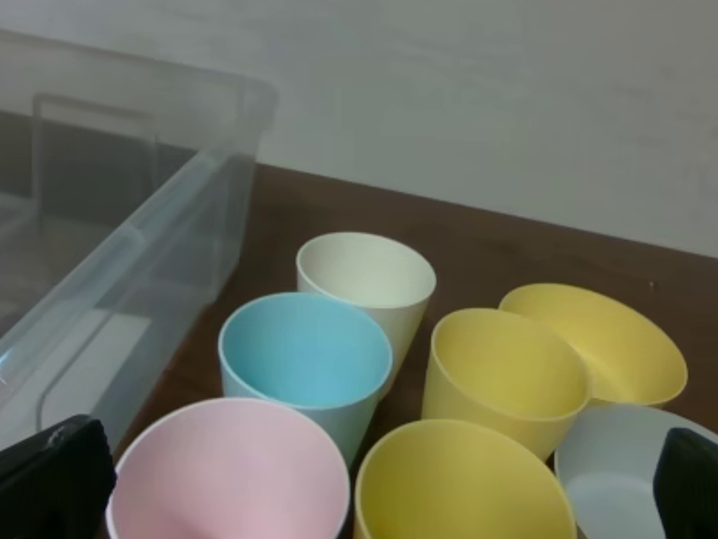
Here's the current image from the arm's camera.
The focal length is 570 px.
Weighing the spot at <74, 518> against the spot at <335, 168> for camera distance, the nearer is the spot at <74, 518>.
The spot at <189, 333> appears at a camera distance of 37.1cm.
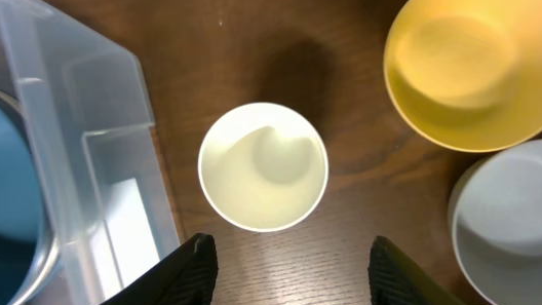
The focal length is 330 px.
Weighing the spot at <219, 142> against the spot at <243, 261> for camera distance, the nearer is the spot at <219, 142>.
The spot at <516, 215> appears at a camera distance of 24.7cm.
